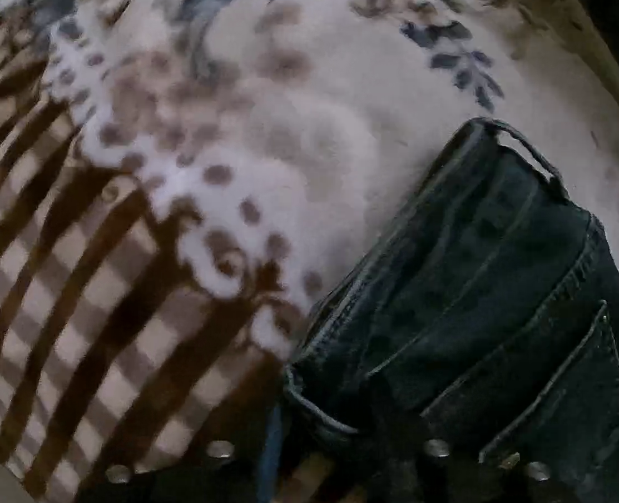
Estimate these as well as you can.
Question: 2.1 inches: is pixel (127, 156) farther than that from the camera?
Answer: Yes.

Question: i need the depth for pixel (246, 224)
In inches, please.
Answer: Looks like 5 inches.

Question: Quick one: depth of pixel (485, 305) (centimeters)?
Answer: 12 centimeters.

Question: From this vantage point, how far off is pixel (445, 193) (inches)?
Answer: The camera is 5 inches from pixel (445, 193).

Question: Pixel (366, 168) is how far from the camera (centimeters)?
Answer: About 15 centimeters.

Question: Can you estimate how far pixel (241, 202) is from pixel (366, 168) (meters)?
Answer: The distance is about 0.06 meters.

